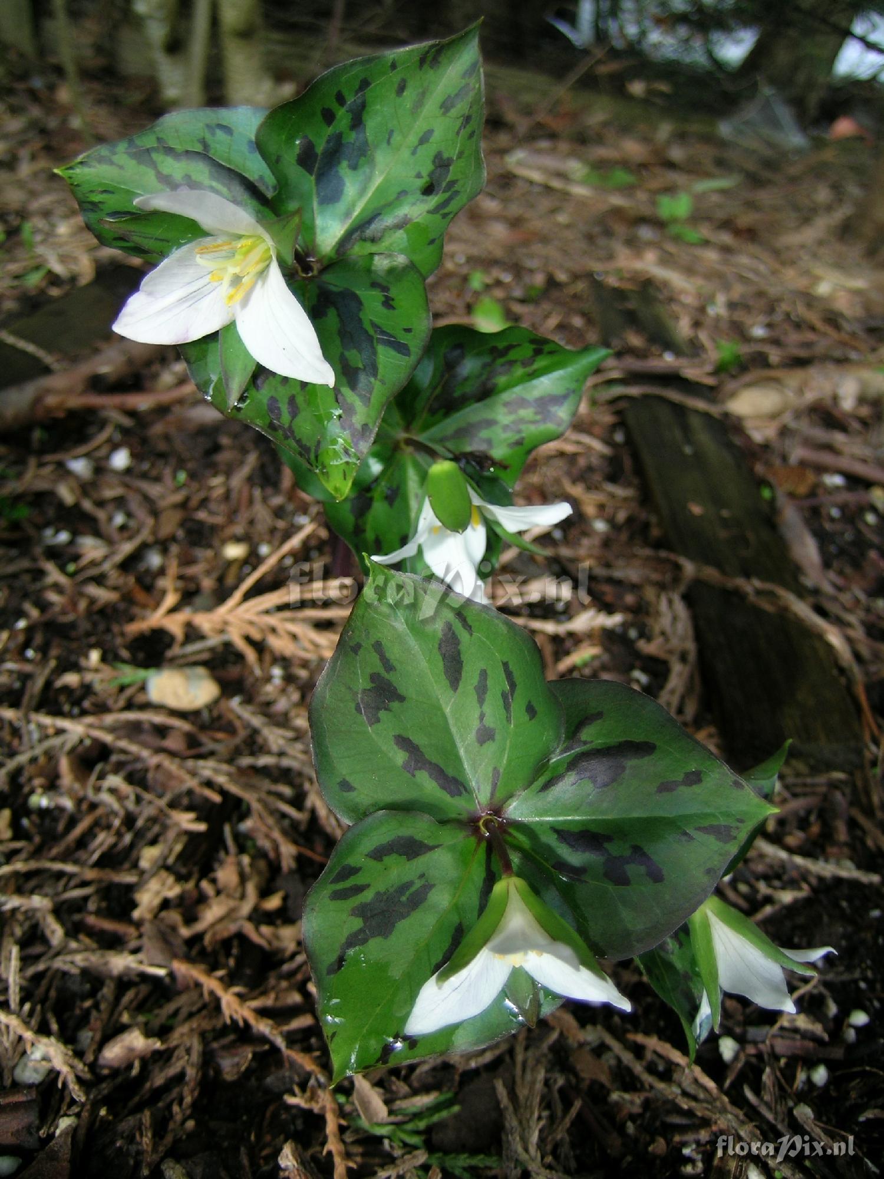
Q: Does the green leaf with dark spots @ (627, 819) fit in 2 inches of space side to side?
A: no
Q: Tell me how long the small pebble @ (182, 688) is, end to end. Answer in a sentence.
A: Taking its longest dimension, the small pebble @ (182, 688) measures about 1.2 inches.
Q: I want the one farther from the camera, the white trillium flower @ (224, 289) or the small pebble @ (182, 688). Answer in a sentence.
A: Of the white trillium flower @ (224, 289) and the small pebble @ (182, 688), the one with the larger depth is the small pebble.
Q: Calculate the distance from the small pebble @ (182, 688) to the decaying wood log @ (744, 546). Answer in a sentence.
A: A string stretched from the small pebble @ (182, 688) to the decaying wood log @ (744, 546) would measure 10.4 inches.
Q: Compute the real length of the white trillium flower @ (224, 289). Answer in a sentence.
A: The span of the white trillium flower @ (224, 289) along its longest direction is 2.8 inches.
